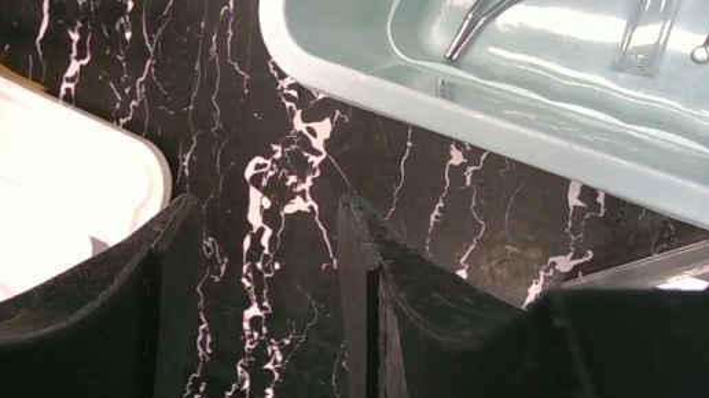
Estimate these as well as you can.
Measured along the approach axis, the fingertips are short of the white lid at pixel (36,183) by 21.4 centimeters.
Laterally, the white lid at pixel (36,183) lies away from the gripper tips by 21.0 centimeters to the left.
